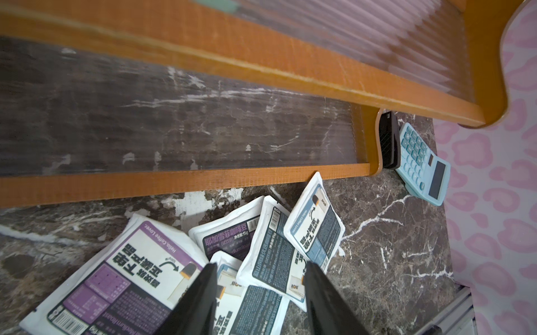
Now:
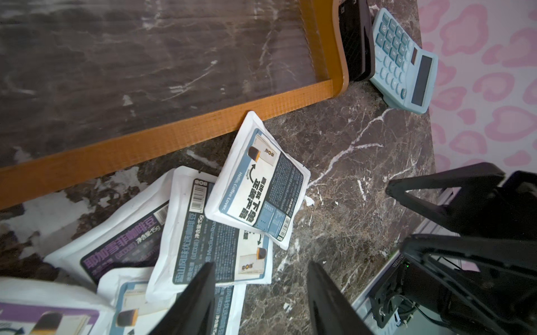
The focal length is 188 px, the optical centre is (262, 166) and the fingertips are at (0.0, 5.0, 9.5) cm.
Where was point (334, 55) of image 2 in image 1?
[373, 147]
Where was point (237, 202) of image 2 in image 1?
[301, 230]
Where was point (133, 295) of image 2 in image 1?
[225, 275]
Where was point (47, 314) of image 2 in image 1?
[190, 263]
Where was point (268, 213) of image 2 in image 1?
[316, 247]
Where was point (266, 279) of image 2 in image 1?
[304, 306]
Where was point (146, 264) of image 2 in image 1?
[235, 256]
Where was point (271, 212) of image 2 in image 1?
[318, 248]
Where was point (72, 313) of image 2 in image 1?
[200, 269]
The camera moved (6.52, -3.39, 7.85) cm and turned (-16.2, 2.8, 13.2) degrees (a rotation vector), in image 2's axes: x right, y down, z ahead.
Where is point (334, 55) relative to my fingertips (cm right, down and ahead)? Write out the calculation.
In image 1: (373, 147)
Lens distortion: small
Without the rotation = (373, 147) rotated by (16.2, -2.8, -13.2) degrees = (356, 66)
Parallax in x = 356 - 334 = 22 px
Pixels from centre = 356 - 262 = 94 px
Depth = (focal length · move right - pixels from centre · move ahead) / parallax = (188 · 6.52 - 94 · 7.85) / 22 = (1225.76 - 737.9) / 22 = 487.86 / 22 = 22.2 cm
Right of the camera ≈ 8.5 cm
Down from the camera ≈ -12.3 cm
Offset = (right, down, depth) - fingertips = (8.5, -12.3, 22.2) - (0.0, 5.0, 9.5) = (8.5, -17.3, 12.7) cm
Would the fingertips close on that exact spot? no
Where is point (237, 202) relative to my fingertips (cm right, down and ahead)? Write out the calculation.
In image 1: (301, 230)
Lens distortion: small
Without the rotation = (301, 230) rotated by (16.2, -2.8, -13.2) degrees = (297, 166)
Parallax in x = 297 - 237 = 60 px
Pixels from centre = 297 - 262 = 35 px
Depth = (focal length · move right - pixels from centre · move ahead) / parallax = (188 · 6.52 - 35 · 7.85) / 60 = (1225.76 - 274.75) / 60 = 951.01 / 60 = 15.9 cm
Right of the camera ≈ -2.1 cm
Down from the camera ≈ 2.8 cm
Offset = (right, down, depth) - fingertips = (-2.1, 2.8, 15.9) - (0.0, 5.0, 9.5) = (-2.1, -2.2, 6.4) cm
Would the fingertips close on that exact spot? no
